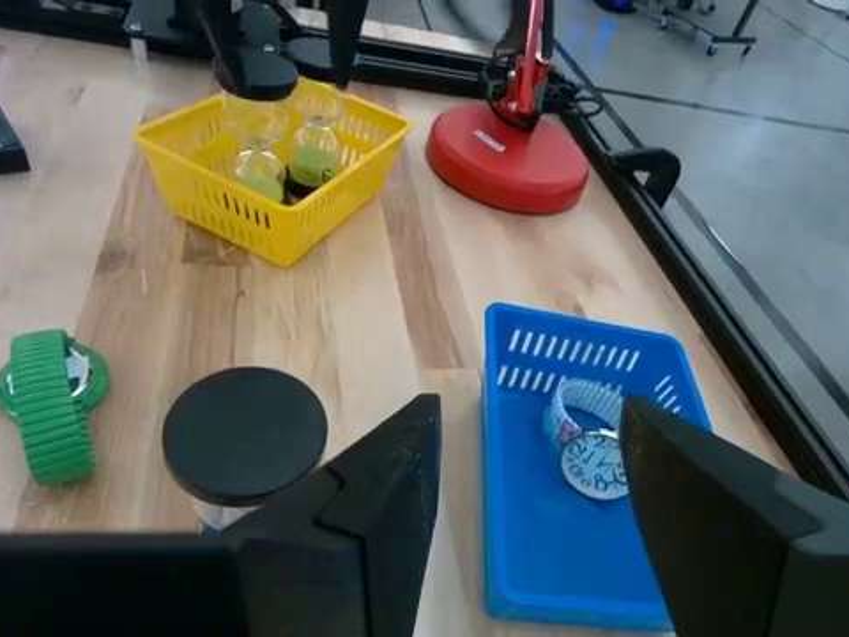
To reach the horizontal middle of the picture, the green watch must slide right.
Direction to move the gripper sideways, toward the yellow basket at pixel x=181, y=133: left.
Relative to the yellow basket at pixel x=181, y=133, the green watch in camera depth is closer.
Toward the yellow basket at pixel x=181, y=133, the green watch must move in the image in this vertical direction: up.
